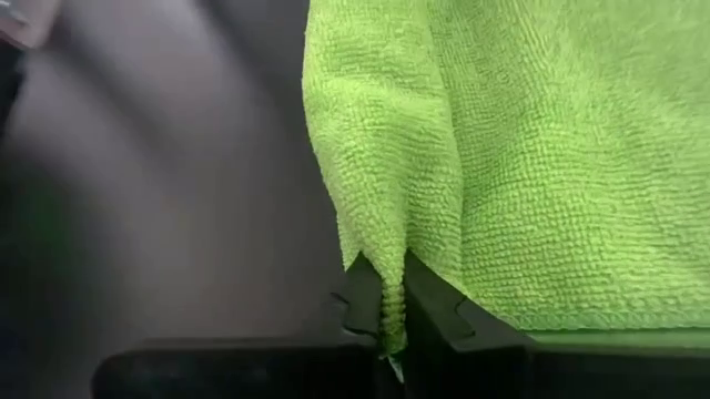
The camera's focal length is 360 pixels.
### how much further back is point (159, 80) compared to point (460, 196)
by 7.9 centimetres

### Which one is closer to the lens, point (439, 337) or point (333, 91), in this image?
Point (439, 337), I think.

### Depth to point (660, 96), please.
It's 11.7 centimetres away.

### Need depth of point (595, 225) from the camera.
I'd say 10.2 centimetres.

### Need depth of point (524, 217) from the camera.
Maybe 10.8 centimetres.

